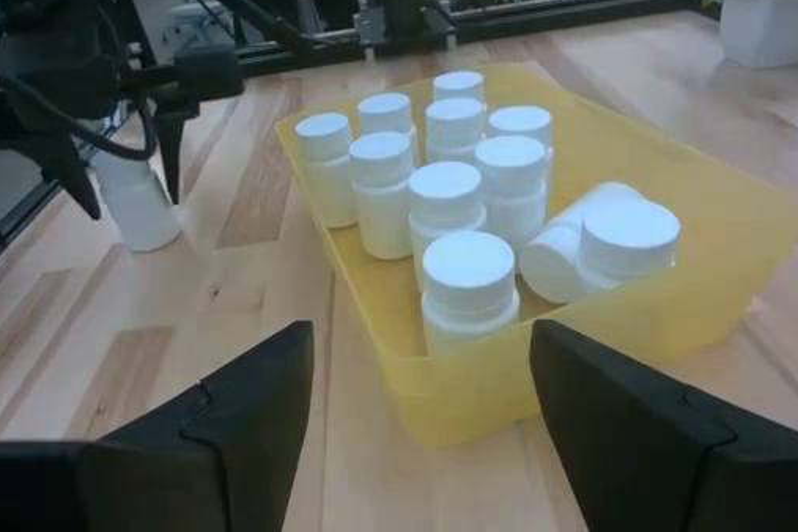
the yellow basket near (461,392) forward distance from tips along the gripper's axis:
0.065 m
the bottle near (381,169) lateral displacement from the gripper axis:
0.008 m to the left
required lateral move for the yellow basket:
Right
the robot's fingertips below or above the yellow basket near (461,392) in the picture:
Above
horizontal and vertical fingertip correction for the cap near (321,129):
0.046 m to the left, 0.014 m up
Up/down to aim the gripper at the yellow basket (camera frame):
Down
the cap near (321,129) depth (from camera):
0.326 m
